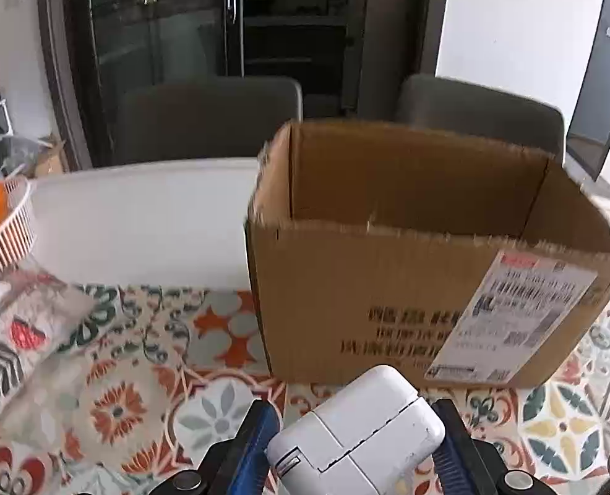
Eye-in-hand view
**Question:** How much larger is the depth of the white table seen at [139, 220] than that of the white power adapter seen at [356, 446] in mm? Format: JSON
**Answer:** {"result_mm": 399}

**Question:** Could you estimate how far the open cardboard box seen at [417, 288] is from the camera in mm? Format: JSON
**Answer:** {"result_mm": 203}

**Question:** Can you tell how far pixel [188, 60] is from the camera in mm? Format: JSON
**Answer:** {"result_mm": 1377}

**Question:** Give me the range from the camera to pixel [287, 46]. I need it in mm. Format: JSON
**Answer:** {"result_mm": 2872}

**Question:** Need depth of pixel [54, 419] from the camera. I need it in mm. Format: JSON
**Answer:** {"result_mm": 254}

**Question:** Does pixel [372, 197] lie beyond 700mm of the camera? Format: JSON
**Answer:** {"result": false}

